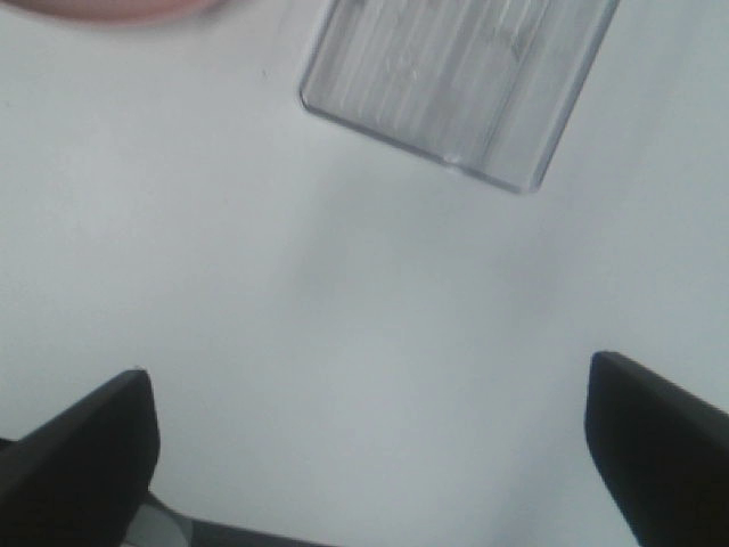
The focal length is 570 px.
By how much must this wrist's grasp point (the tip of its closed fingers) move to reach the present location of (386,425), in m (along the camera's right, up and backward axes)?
(0.014, -0.076, -0.235)

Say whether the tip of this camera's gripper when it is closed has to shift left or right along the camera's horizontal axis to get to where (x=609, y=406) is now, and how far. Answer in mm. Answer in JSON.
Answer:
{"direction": "right", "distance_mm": 47}

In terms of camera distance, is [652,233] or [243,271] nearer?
[243,271]

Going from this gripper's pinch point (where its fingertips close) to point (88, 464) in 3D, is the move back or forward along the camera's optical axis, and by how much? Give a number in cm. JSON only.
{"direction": "back", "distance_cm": 2.8}

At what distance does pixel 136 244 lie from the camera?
0.311 m

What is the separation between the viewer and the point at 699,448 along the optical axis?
8.5 cm

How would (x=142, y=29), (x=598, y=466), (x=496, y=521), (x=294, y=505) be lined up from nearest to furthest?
1. (x=598, y=466)
2. (x=142, y=29)
3. (x=294, y=505)
4. (x=496, y=521)

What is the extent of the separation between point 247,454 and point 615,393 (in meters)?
0.277

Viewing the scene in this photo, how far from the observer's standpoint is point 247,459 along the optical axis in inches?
13.47

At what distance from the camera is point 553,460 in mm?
381

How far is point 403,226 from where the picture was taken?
1.110 feet

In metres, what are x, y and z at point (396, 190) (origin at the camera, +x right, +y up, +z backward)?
(0.019, 0.036, -0.334)

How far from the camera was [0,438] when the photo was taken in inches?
12.29

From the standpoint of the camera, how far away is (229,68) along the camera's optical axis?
30.7 cm

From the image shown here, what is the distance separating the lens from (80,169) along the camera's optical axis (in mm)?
300

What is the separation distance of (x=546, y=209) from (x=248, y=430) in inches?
8.85

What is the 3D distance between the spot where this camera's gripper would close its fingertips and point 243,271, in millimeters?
216

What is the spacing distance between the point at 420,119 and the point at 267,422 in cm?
20.0

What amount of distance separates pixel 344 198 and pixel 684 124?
0.222m

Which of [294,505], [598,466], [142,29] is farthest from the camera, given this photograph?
[294,505]

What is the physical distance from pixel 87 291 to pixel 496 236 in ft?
0.775

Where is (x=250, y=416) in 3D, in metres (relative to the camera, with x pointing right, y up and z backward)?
(-0.067, -0.097, -0.338)

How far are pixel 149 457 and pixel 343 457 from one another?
254mm

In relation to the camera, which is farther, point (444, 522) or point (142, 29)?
point (444, 522)

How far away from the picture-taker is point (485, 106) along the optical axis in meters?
0.337

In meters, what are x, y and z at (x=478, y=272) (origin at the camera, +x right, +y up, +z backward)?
(0.071, -0.013, -0.352)

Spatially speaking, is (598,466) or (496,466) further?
(496,466)
